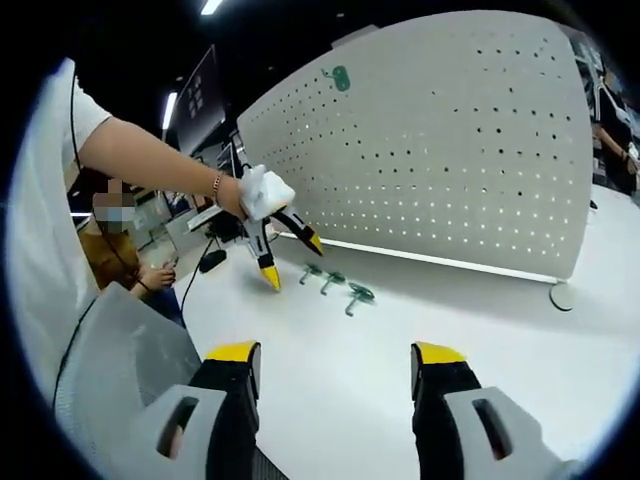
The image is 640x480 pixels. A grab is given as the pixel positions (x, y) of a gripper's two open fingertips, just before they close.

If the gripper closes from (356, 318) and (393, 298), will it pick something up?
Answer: No

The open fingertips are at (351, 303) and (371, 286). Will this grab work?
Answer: Yes

